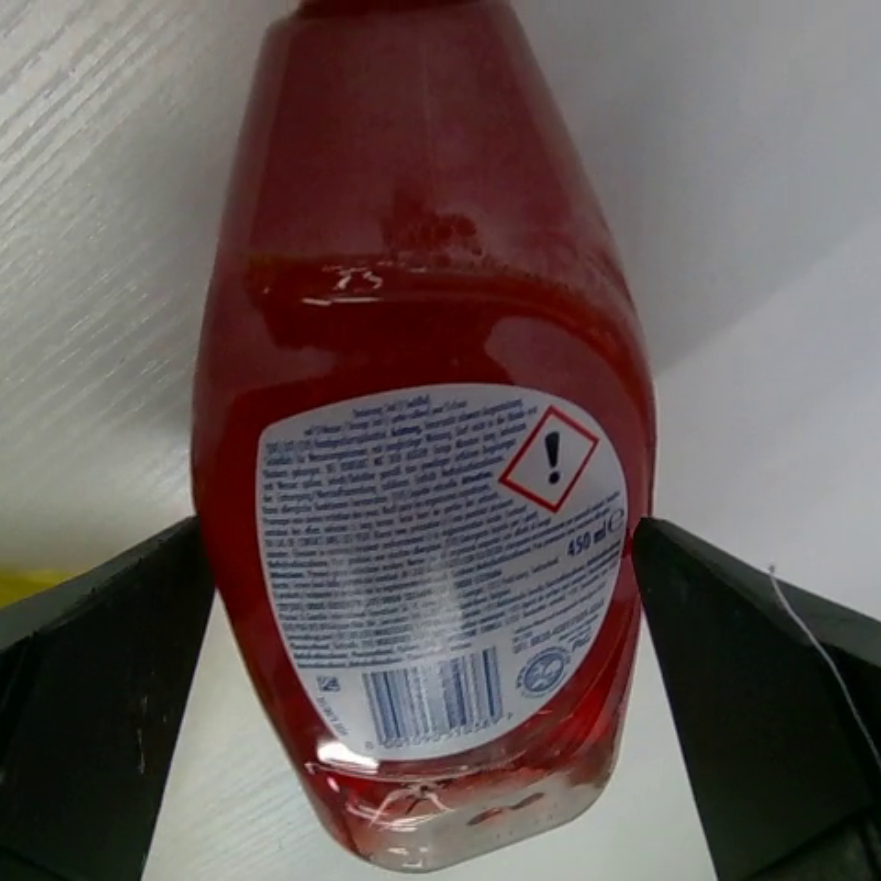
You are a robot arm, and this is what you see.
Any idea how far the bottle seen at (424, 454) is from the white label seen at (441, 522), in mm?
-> 13mm
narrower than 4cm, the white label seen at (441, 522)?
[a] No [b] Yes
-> a
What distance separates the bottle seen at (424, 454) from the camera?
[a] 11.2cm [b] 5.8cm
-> a
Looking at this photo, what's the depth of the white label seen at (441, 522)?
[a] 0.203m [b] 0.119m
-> b
